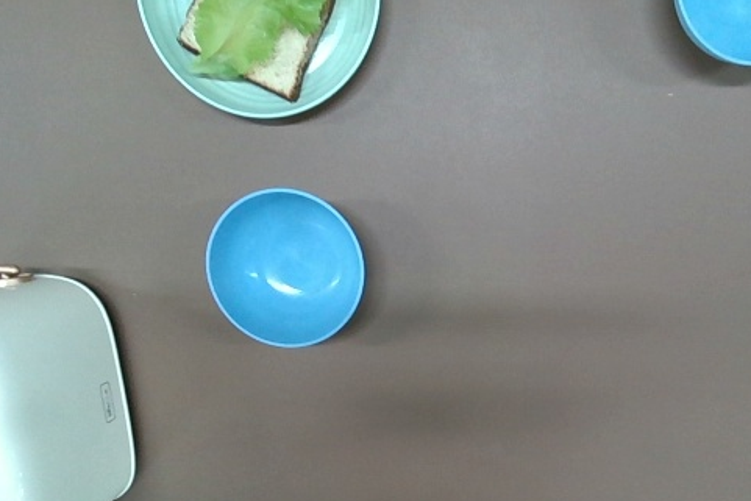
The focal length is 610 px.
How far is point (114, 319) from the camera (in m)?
0.580
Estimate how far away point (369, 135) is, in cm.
53.3
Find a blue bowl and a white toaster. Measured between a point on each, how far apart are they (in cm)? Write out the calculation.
Blue bowl: at (284, 256), depth ≈ 55.5 cm
White toaster: at (39, 444), depth ≈ 46.4 cm
Gap across the image ≈ 22.7 cm
Depth gap = 55.5 - 46.4 = 9.1 cm
Distance = sqrt(gap across the image^2 + depth gap^2) = sqrt(22.7^2 + 9.1^2) = 24.5 cm
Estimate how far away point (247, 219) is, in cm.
51.9
